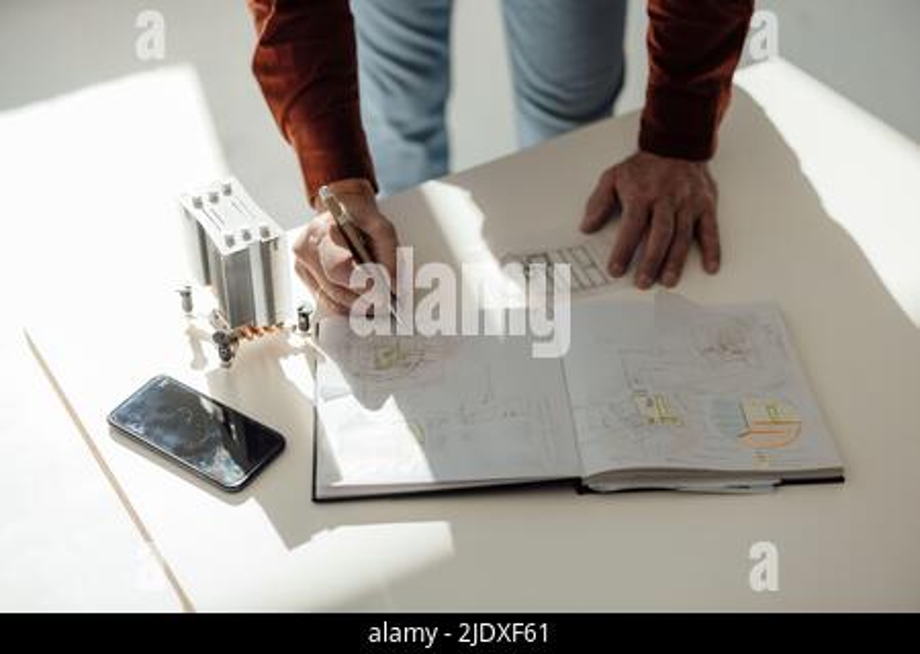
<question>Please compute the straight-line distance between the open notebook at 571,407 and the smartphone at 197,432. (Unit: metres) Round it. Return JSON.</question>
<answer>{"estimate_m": 0.3}</answer>
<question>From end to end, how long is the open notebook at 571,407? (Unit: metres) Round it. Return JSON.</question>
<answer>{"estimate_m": 0.4}</answer>
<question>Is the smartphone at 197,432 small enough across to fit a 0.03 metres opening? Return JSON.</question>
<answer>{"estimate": false}</answer>
